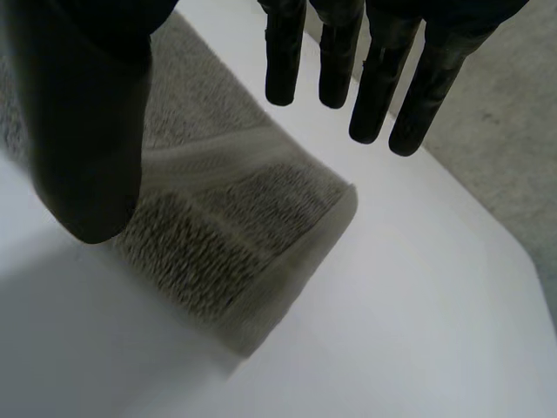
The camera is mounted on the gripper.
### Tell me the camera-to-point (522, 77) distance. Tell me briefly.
526 mm.

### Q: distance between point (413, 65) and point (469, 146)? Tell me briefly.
It comes to 171 mm.

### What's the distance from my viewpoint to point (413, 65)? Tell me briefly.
Roughly 587 mm from the viewpoint.

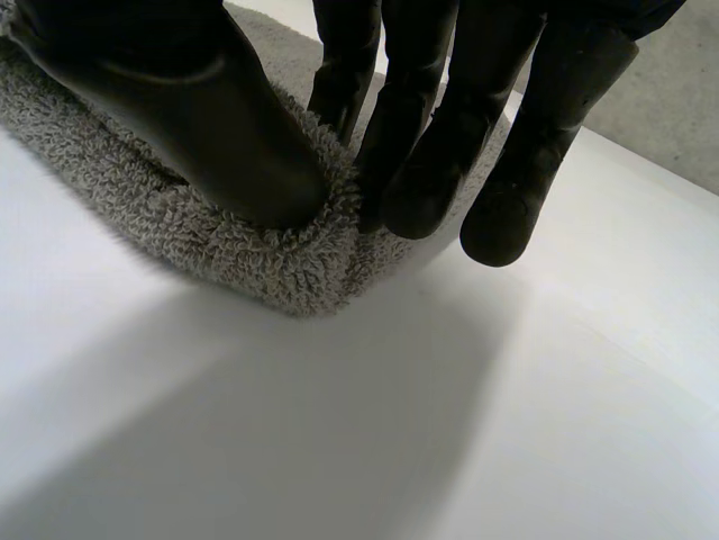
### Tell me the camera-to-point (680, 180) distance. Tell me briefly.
567 mm.

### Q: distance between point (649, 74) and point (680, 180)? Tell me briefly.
It comes to 143 mm.

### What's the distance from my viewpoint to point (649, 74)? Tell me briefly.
Roughly 568 mm from the viewpoint.

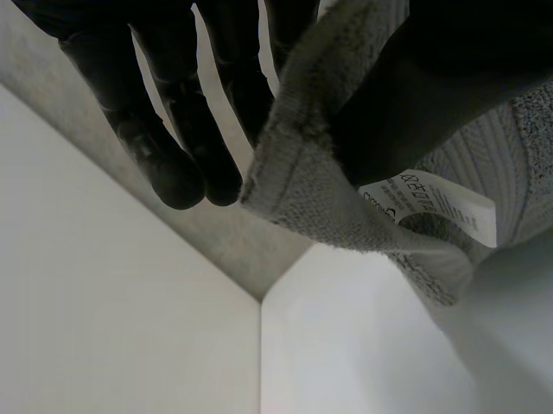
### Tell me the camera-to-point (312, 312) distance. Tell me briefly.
546 mm.

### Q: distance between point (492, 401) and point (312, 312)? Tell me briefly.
It comes to 319 mm.

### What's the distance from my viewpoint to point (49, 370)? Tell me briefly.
Roughly 325 mm from the viewpoint.

